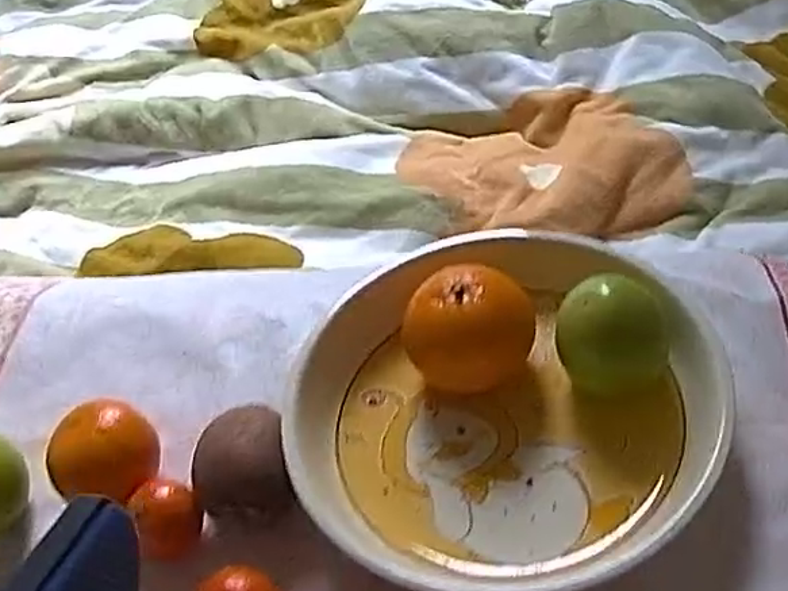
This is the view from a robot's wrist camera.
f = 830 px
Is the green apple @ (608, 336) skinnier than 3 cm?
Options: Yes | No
No

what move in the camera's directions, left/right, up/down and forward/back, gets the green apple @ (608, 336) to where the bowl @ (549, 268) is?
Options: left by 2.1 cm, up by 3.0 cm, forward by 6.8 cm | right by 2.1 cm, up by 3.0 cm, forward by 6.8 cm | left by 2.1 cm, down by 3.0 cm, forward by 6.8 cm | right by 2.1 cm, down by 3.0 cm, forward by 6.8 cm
left by 2.1 cm, up by 3.0 cm, forward by 6.8 cm

